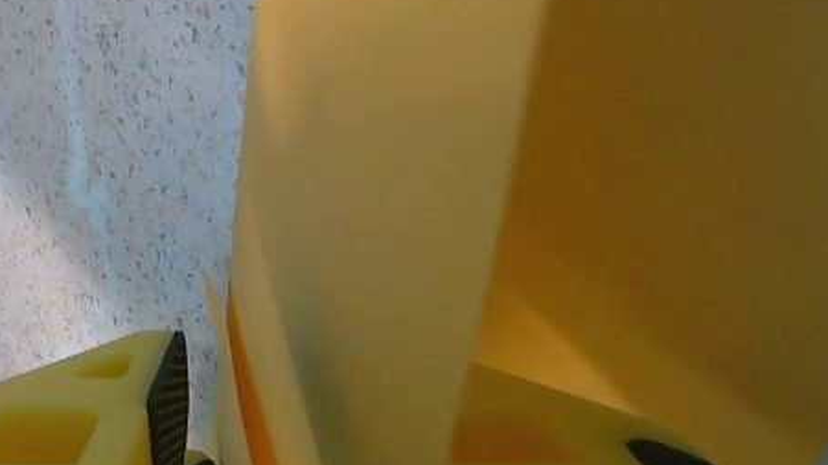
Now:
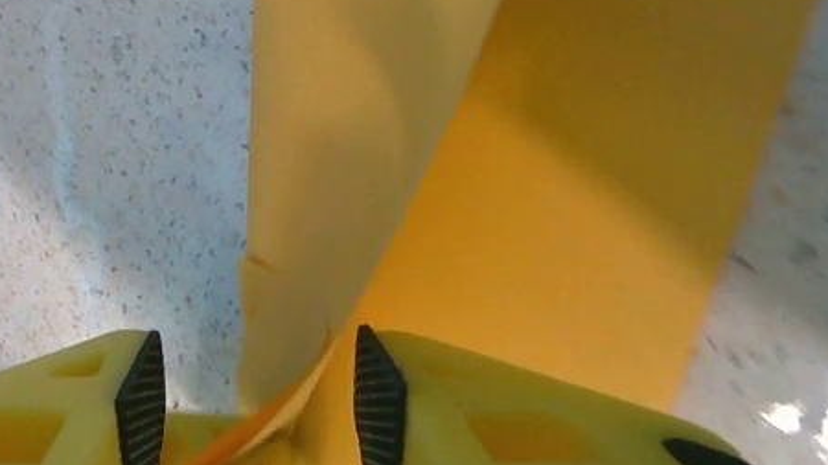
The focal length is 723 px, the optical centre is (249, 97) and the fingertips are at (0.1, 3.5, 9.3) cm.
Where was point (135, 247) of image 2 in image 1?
[124, 256]
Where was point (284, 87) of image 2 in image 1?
[285, 98]
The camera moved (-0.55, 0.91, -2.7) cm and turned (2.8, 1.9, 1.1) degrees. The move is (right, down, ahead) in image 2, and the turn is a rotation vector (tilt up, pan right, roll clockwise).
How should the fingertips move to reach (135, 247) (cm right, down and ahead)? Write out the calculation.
Match in image 1: (124, 256)
Lens distortion: small
Without the rotation = (124, 256) rotated by (-2.8, -1.9, -1.1) degrees = (101, 297)
Shift in y = 297 − 247 = 50 px
Pixels from centre = 297 − 97 = 200 px
Depth = (focal length × move down − pixels from centre × move ahead) / shift = (723 × 0.91 − 200 × (-2.7)) / 50 = (657.93 − (-540)) / 50 = 1197.93 / 50 = 24.0 cm
Right of the camera = (x − centre x) × depth / focal length = (135 − 249) × 24.0 / 723 = -3.8 cm
Down from the camera = (y − centre y) × depth / focal length = (247 − 97) × 24.0 / 723 = 5.0 cm
From the fingertips = (right, down, depth) − fingertips = (-3.8, 5.0, 24.0) − (0.1, 3.5, 9.3) = (-3.9, 1.5, 14.7) cm
If I closed now, would that point be between the fingertips? no
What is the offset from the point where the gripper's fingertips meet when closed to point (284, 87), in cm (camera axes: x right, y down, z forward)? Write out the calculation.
Match in image 1: (285, 98)
Lens distortion: small
Without the rotation = (285, 98) rotated by (-2.8, -1.9, -1.1) degrees = (261, 133)
Shift in y = 133 − 87 = 46 px
Pixels from centre = 133 − 97 = 36 px
Depth = (focal length × move down − pixels from centre × move ahead) / shift = (723 × 0.91 − 36 × (-2.7)) / 46 = (657.93 − (-97.2)) / 46 = 755.13 / 46 = 16.4 cm
Right of the camera = (x − centre x) × depth / focal length = (284 − 249) × 16.4 / 723 = 0.8 cm
Down from the camera = (y − centre y) × depth / focal length = (87 − 97) × 16.4 / 723 = -0.2 cm
From the fingertips = (right, down, depth) − fingertips = (0.8, -0.2, 16.4) − (0.1, 3.5, 9.3) = (0.7, -3.7, 7.1) cm
If I closed now, would that point be between the fingertips? no
